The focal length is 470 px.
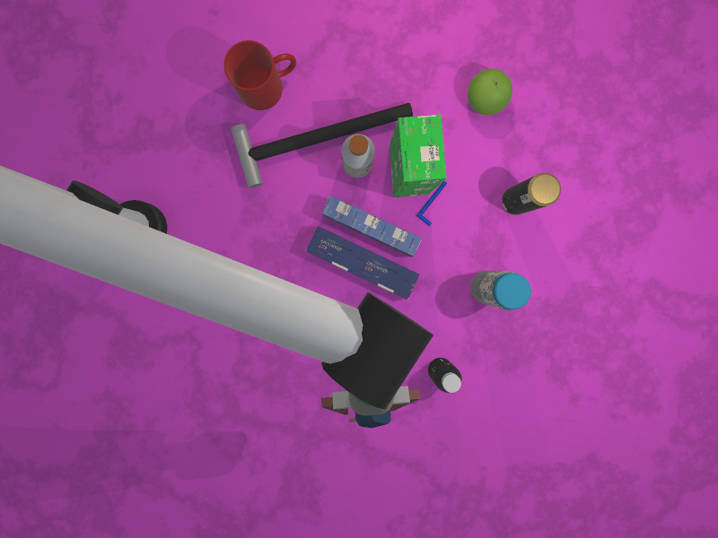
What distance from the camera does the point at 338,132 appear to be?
0.836 meters

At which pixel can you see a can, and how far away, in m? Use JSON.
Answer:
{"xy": [531, 194], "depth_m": 0.733}

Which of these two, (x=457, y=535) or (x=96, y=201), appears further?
(x=457, y=535)

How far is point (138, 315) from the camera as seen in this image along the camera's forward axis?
0.855m

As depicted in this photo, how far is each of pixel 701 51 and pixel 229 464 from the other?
1.167 metres

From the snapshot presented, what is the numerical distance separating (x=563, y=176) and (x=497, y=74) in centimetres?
22.6

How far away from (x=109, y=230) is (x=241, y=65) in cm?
56.4

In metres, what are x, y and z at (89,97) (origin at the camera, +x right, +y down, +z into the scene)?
(-0.492, -0.313, 0.850)

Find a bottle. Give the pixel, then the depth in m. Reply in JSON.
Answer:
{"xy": [444, 375], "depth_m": 0.778}

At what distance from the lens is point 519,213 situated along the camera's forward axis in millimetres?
845

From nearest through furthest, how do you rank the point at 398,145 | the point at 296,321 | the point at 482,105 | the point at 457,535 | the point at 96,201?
the point at 296,321, the point at 96,201, the point at 398,145, the point at 482,105, the point at 457,535

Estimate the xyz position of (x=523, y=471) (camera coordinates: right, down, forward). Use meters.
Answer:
(0.308, 0.378, 0.871)

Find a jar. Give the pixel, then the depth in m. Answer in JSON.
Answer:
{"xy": [501, 289], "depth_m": 0.723}

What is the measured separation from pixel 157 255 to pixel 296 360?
1.724ft

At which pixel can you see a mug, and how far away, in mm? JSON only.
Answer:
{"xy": [254, 72], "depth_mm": 852}

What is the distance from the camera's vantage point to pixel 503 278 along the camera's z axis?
72.3 centimetres

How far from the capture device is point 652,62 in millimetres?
869

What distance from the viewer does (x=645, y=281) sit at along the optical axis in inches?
34.35

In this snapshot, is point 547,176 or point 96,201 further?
point 547,176

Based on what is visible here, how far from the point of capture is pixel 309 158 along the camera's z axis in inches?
33.81

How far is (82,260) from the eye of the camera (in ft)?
1.187
